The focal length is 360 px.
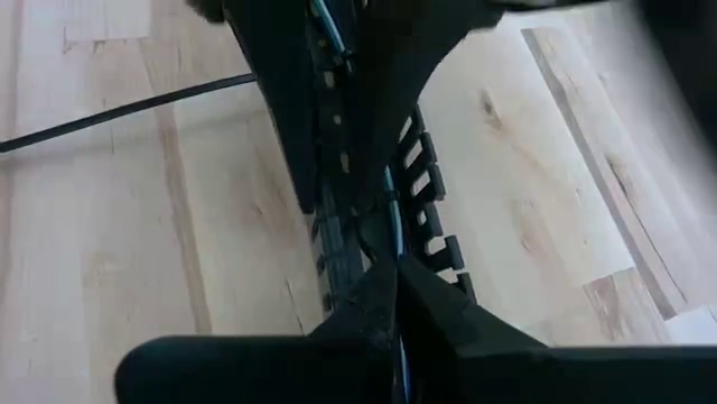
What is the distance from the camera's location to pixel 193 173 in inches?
6.66

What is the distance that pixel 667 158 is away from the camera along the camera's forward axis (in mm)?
236

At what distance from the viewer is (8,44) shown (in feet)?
0.559

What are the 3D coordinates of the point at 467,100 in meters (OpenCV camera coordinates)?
(0.064, -0.062, 0.217)

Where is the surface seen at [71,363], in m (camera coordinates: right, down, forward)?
(-0.110, 0.060, 0.136)

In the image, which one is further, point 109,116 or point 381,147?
point 109,116

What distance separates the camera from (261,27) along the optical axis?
9.4 centimetres

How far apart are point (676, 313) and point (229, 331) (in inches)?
9.29

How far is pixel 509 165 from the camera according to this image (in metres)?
0.208

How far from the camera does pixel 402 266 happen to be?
94mm

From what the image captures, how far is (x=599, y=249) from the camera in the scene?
20.3 centimetres

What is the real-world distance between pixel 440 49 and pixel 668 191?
211 mm

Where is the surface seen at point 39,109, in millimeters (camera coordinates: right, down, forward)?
(-147, -43, 164)

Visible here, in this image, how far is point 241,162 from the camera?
17.6 cm

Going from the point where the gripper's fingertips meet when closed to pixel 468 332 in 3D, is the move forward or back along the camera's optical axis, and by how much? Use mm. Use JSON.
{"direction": "back", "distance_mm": 48}

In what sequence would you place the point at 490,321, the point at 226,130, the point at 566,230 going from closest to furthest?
the point at 490,321 < the point at 226,130 < the point at 566,230

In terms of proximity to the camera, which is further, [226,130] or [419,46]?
[226,130]

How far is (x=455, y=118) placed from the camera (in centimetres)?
21.1

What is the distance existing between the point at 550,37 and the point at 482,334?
25.9 cm

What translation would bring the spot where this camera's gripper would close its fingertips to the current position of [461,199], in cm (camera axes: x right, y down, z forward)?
(4.3, -2.1, 8.6)

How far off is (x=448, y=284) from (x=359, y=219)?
59mm

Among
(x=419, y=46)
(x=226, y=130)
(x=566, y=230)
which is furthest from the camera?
(x=566, y=230)

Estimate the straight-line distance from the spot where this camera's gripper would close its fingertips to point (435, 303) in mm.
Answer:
37

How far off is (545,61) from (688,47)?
137 millimetres

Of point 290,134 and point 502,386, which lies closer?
point 502,386

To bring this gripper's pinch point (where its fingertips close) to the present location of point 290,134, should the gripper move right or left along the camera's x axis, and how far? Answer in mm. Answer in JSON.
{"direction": "left", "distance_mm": 33}

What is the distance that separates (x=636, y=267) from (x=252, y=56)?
22.8 cm
